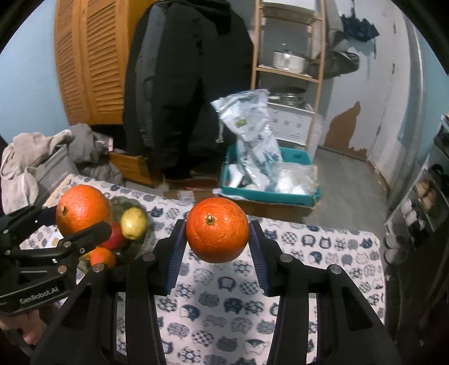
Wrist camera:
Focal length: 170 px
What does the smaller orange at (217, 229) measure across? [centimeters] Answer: 4.0
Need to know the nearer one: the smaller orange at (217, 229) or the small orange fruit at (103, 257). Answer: smaller orange
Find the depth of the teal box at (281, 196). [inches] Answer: 21.1
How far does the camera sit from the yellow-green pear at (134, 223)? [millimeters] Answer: 343
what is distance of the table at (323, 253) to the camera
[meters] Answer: 0.350
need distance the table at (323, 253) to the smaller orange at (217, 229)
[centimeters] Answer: 39.8
